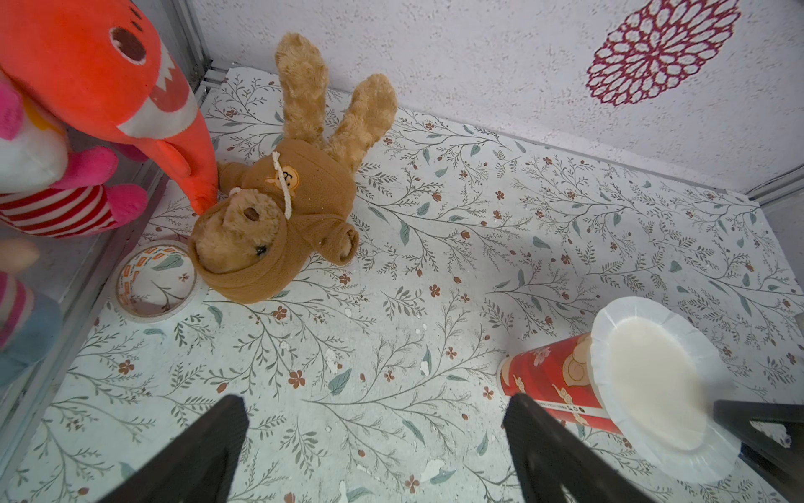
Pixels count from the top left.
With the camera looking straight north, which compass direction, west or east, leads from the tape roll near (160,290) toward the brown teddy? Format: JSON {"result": "east"}
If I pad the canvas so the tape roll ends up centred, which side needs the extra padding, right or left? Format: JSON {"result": "left"}
